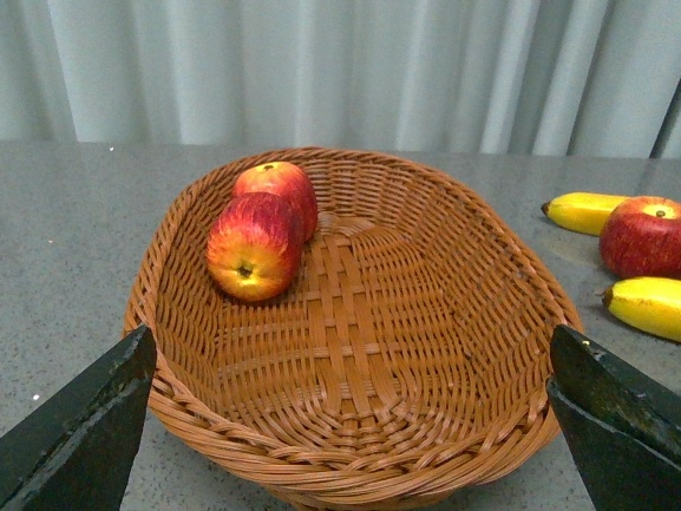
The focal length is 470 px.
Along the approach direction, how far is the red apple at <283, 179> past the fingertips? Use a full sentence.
Looking down the gripper's axis, the fingertips are behind the red apple at <283, 179> by 255 millimeters.

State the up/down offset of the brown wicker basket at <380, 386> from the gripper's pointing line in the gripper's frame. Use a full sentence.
According to the wrist camera, the brown wicker basket at <380, 386> sits relative to the claw's center line at 139 millimeters down.

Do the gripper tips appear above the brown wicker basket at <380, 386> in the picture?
Yes.

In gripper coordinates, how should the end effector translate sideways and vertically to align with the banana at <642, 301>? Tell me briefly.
Move the gripper 227 millimeters right and 132 millimeters down.

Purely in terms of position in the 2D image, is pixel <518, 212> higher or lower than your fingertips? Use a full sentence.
Pixel <518, 212> is higher in the 2D image.

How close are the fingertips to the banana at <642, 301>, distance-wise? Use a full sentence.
Right now, the banana at <642, 301> is 318 millimeters from the gripper tips.

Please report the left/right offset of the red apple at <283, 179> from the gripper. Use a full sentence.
The side offset from the fingertips to the red apple at <283, 179> works out to 23 millimeters left.

